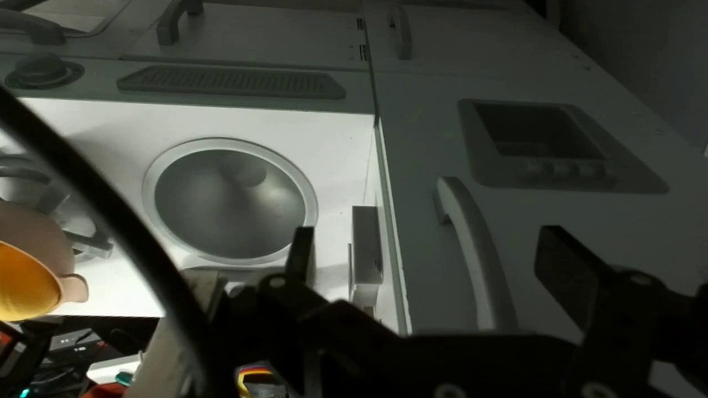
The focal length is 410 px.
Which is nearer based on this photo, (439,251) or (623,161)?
(439,251)

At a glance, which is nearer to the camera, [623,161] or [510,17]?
[623,161]

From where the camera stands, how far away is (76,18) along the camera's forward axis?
0.46 metres

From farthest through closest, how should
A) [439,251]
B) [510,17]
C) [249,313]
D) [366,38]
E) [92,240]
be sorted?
[510,17], [366,38], [92,240], [439,251], [249,313]

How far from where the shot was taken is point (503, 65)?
1.418ft

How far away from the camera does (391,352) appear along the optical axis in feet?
0.27

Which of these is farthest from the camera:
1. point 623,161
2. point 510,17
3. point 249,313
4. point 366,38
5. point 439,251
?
point 510,17

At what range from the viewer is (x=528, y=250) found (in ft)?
0.76

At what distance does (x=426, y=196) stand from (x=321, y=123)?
0.12 metres

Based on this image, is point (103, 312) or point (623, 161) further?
point (103, 312)

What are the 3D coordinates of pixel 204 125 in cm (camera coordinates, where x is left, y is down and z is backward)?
(12.3, -6.0, -33.5)

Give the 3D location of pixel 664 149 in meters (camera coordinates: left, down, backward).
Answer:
(-0.248, -0.040, -0.327)

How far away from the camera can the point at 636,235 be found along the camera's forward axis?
0.813 feet

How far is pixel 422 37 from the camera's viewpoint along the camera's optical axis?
1.572ft

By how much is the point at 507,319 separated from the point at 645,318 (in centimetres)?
7.4

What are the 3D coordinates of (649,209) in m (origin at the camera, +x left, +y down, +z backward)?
(-0.193, 0.007, -0.267)

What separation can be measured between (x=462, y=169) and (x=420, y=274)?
0.10m

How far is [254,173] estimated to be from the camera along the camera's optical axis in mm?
410

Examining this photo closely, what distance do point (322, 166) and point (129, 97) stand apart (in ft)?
0.53

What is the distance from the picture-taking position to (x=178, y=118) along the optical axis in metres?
0.33

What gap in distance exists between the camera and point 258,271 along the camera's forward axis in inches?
17.62

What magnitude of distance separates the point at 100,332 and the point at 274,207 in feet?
4.33

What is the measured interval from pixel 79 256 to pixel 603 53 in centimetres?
63.6
